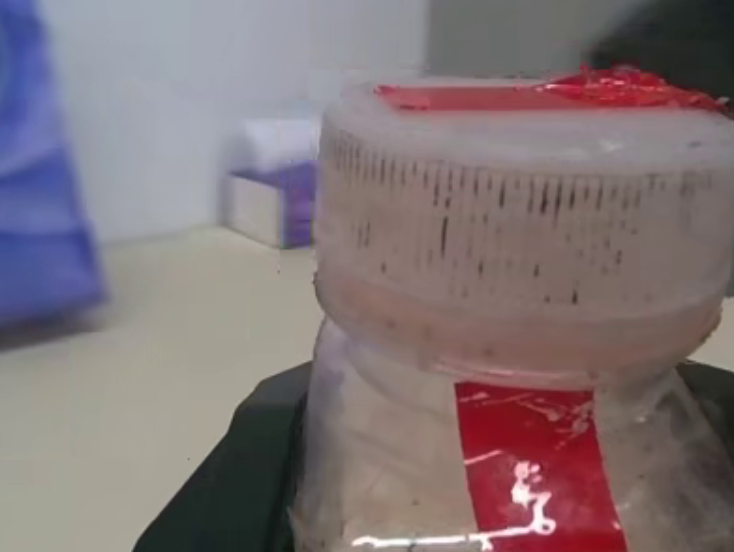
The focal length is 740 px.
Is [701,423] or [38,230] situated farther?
[38,230]

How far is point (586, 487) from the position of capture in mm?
59

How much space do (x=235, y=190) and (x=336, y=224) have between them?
68.6 cm

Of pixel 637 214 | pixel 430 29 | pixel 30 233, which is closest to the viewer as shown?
pixel 637 214

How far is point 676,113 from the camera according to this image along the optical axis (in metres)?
0.061

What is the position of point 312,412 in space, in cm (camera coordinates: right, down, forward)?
(-0.5, 1.3, 7.2)

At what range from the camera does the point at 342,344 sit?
0.230 ft

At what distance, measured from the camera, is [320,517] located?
0.063 meters

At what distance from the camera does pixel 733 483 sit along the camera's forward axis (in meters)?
0.064

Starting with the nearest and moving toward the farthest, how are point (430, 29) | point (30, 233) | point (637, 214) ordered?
1. point (637, 214)
2. point (30, 233)
3. point (430, 29)

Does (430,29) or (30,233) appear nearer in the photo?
(30,233)

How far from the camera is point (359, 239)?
63mm

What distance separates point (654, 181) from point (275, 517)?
42 millimetres

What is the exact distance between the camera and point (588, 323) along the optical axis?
0.058m

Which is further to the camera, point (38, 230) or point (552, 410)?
point (38, 230)

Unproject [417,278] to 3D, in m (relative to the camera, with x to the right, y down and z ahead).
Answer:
(0.004, 0.000, 0.060)

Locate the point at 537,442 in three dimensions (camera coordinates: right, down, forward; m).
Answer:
(0.014, 0.014, 0.061)

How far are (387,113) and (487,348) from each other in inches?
0.83

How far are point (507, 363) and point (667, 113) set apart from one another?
0.082 ft

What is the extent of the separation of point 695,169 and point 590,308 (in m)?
0.014

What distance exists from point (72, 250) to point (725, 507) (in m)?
0.464

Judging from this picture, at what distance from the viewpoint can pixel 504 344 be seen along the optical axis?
2.35 inches

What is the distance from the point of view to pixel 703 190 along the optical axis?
5.7 cm
